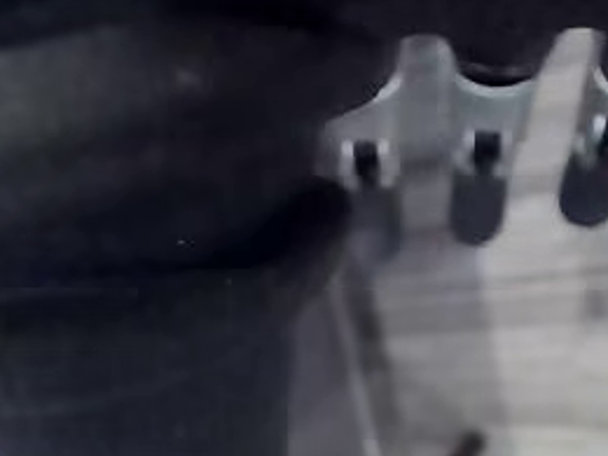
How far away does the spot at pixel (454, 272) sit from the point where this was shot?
73.4 cm
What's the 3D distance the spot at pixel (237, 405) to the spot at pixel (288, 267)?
1.3 cm
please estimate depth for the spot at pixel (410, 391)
81.2 cm
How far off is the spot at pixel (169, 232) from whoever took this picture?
5.5 cm
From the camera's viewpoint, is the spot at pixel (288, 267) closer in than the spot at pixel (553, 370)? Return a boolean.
true
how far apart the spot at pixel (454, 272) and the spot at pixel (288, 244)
69.2 cm
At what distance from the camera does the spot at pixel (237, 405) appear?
6.4 cm
